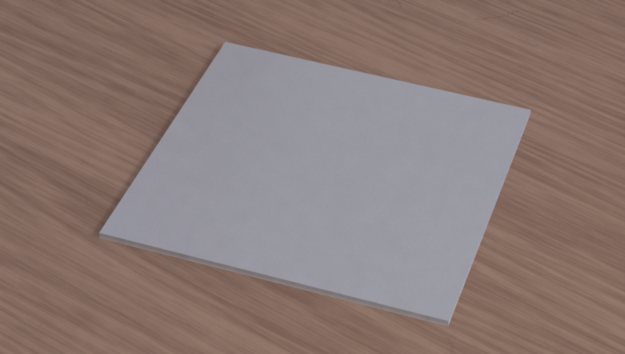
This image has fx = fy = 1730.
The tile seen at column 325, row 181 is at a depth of 0.51 meters.
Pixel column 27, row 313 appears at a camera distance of 0.47 meters.
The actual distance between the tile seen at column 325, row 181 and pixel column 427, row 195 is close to 0.03 meters.
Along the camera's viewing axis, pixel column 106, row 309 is 0.47 meters out.
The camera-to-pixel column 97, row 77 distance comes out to 0.55 meters.
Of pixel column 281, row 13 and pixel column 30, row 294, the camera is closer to pixel column 30, row 294.
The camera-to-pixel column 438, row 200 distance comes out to 0.51 meters.
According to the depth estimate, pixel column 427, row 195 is 0.51 meters from the camera.
